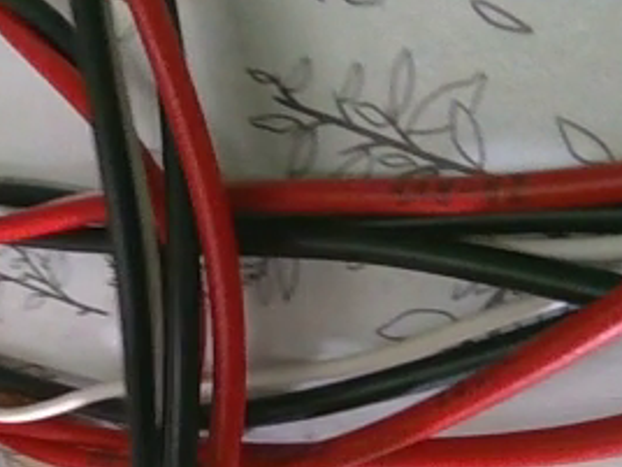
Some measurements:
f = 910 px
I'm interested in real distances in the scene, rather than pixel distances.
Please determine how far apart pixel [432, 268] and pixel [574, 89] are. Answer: 19 millimeters.
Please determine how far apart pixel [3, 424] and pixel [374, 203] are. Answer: 64 millimeters.
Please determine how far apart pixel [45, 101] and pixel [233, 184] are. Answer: 31 millimeters.
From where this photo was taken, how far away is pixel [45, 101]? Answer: 113 millimeters.
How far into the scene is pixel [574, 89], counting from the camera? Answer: 82 millimeters.
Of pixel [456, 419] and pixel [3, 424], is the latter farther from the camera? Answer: Yep.
